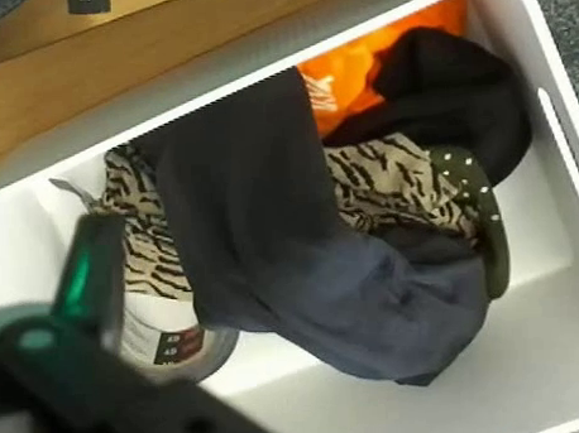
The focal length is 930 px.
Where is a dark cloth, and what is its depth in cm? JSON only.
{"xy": [445, 86], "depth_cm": 60.5}
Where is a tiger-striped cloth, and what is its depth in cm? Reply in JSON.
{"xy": [390, 187], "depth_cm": 60.7}
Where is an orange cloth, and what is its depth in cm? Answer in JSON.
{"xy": [339, 73], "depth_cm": 63.1}
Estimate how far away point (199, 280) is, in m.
0.57
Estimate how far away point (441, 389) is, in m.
0.66
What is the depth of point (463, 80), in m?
0.60
